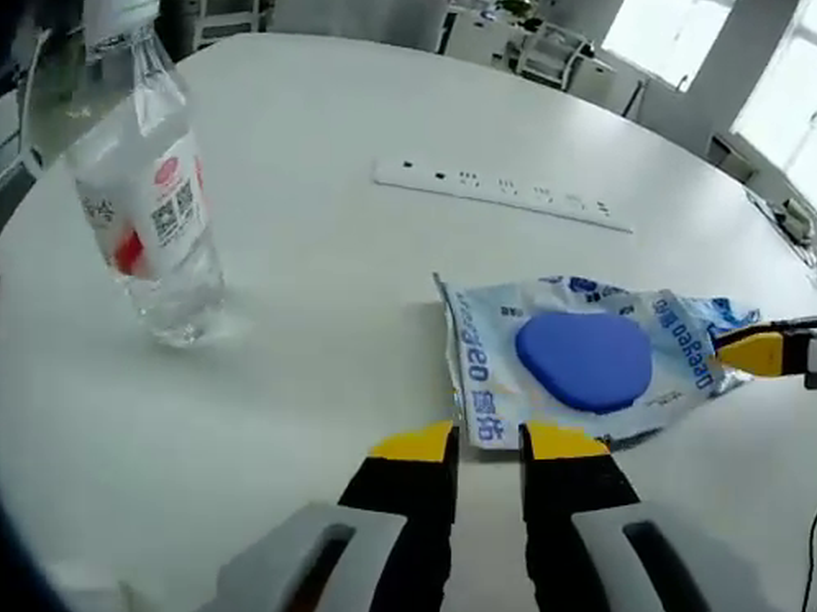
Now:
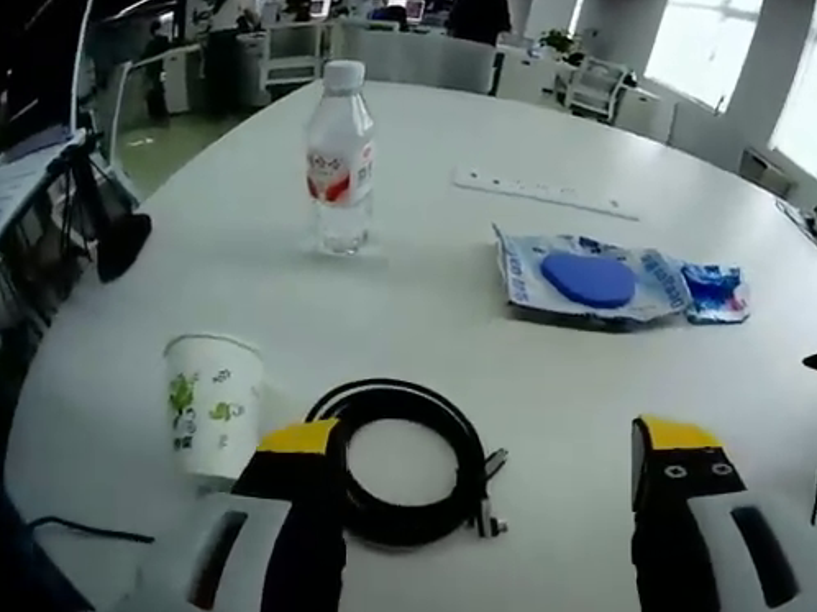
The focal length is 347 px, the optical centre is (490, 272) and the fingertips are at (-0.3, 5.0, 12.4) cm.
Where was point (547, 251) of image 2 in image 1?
[524, 313]
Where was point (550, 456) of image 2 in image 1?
out of view
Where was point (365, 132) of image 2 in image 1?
[153, 131]
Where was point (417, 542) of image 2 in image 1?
out of view
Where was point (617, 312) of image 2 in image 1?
[635, 419]
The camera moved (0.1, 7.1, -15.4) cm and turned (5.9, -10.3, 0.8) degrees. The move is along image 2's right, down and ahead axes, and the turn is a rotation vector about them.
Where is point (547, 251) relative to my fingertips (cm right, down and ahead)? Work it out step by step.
Same point in image 1: (524, 313)
Lens distortion: small
Corrected for the turn = (524, 313) rotated by (-5.9, 10.3, -0.8) degrees = (591, 351)
Shift in y = 351 - 251 = 100 px
Pixels from centre = 351 - 272 = 79 px
Depth = (focal length × move down - pixels from centre × move ahead) / shift = (347 × 7.1 - 79 × (-15.4)) / 100 = (2463.7 - (-1216.6)) / 100 = 3680.3 / 100 = 36.8 cm
Right of the camera = (x - centre x) × depth / focal length = (547 - 490) × 36.8 / 347 = 6.0 cm
Down from the camera = (y - centre y) × depth / focal length = (251 - 272) × 36.8 / 347 = -2.2 cm
From the fingertips = (right, down, depth) - fingertips = (6.0, -2.2, 36.8) - (-0.3, 5.0, 12.4) = (6.3, -7.2, 24.4) cm
If I closed now, would that point be between the fingertips? no
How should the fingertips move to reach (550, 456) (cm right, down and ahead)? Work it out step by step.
Same point in image 1: out of view, so can't triangulate
Estimated depth ≈ 20.8 cm
Right of the camera ≈ 4.1 cm
Down from the camera ≈ 12.4 cm
From the fingertips = (right, down, depth) - fingertips = (4.1, 12.4, 20.8) - (-0.3, 5.0, 12.4) = (4.4, 7.4, 8.4) cm
If I closed now, would that point be between the fingertips? no
